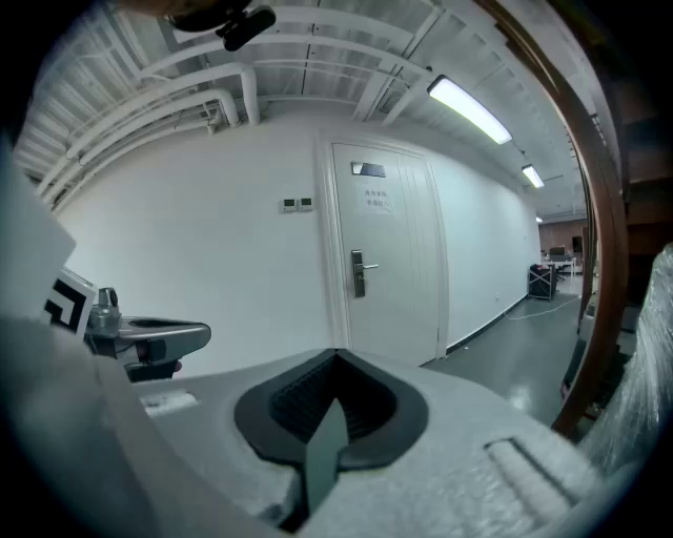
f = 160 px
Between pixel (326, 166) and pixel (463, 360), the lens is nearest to pixel (326, 166).
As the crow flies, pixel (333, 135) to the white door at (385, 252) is 39.2 inches.
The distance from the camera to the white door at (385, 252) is 44.9 inches.
